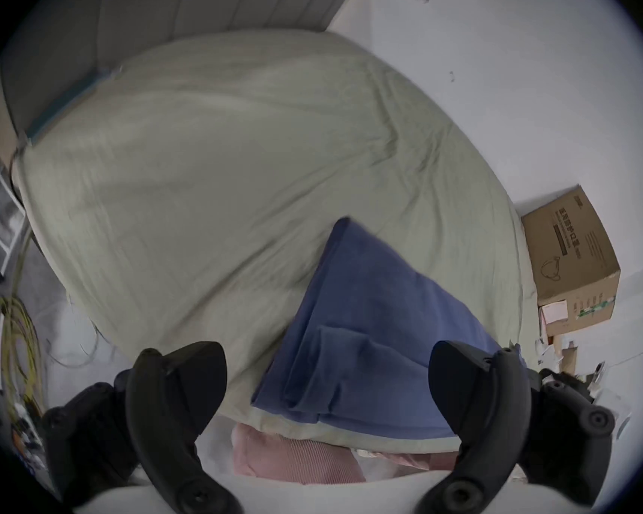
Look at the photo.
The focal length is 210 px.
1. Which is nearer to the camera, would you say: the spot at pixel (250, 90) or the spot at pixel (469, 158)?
The spot at pixel (250, 90).
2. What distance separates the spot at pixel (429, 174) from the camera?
33.8 centimetres.
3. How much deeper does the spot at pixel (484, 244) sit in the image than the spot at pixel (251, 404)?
26.2 centimetres.
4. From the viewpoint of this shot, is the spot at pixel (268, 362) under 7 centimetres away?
No.
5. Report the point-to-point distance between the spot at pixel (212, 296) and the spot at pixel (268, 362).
5.7 centimetres.
